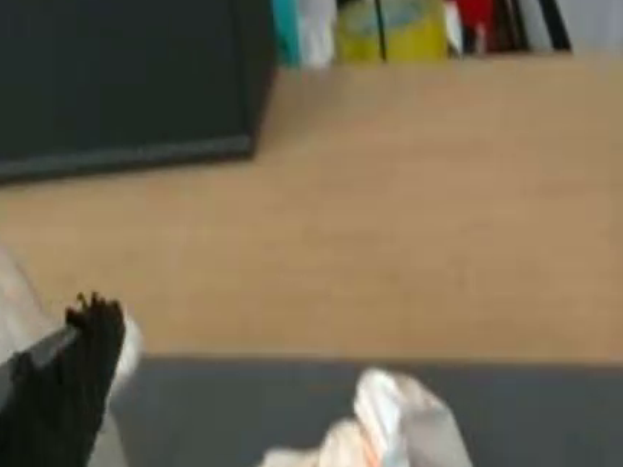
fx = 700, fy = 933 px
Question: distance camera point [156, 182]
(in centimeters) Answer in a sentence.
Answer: The camera depth at point [156, 182] is 36.7cm.

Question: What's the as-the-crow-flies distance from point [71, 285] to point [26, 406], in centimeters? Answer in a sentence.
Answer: The distance separating point [71, 285] and point [26, 406] is roughly 21.5cm.

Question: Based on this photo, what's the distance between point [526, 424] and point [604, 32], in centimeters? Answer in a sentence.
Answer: A string stretched from point [526, 424] to point [604, 32] would measure 258.0cm.

